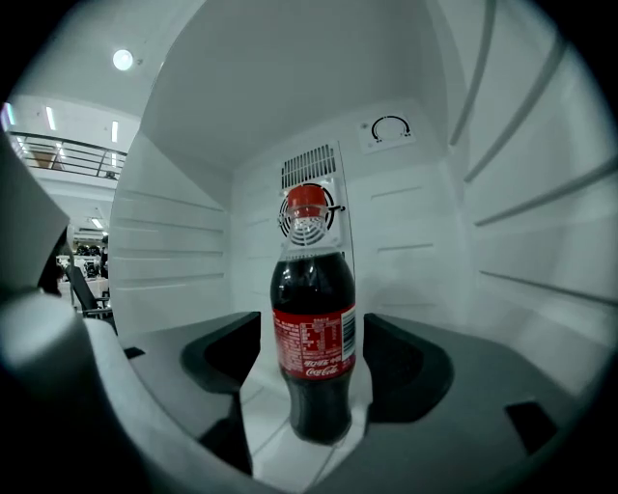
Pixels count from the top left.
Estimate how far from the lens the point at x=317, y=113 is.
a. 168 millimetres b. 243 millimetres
a
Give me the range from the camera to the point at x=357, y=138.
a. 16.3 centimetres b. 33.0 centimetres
a
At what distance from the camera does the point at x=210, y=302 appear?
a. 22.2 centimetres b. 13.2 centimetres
a
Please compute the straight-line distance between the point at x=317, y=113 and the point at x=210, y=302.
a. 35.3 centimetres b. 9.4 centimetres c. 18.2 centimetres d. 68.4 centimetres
a
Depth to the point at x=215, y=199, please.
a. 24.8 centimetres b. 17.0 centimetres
a
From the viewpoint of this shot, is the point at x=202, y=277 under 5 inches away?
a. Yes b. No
b
